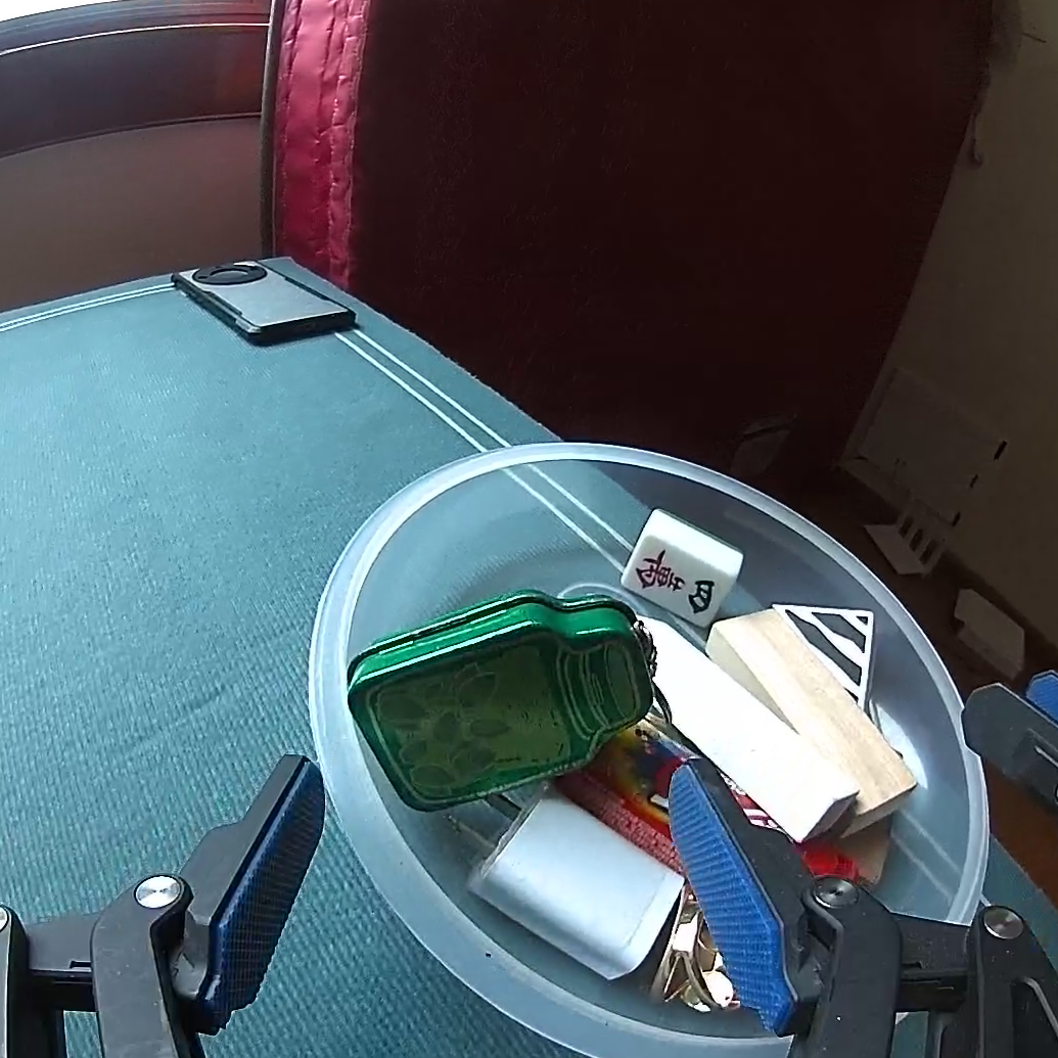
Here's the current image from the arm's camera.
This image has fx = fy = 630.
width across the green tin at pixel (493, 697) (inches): 1.6
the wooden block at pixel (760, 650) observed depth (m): 0.208
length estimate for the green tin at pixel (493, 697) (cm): 6.4
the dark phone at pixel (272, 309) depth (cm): 36.1
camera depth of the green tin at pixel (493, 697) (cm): 13.3
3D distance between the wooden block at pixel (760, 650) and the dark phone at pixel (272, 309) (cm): 34.9
